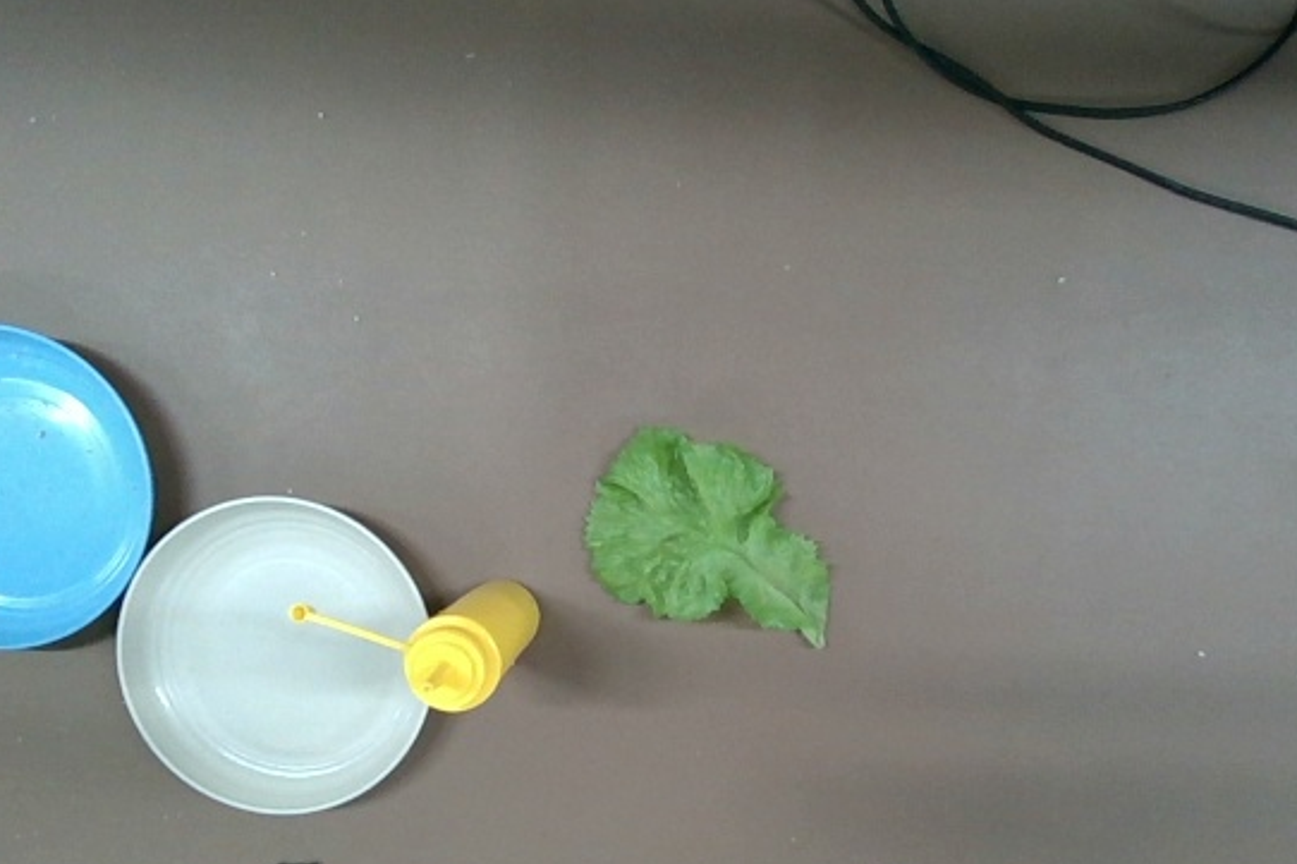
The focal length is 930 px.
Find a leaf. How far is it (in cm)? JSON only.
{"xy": [687, 537], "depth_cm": 56.4}
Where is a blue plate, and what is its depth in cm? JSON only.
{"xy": [22, 477], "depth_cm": 57.2}
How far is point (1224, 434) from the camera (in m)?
0.567
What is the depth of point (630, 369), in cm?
56.9
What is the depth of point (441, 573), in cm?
58.3
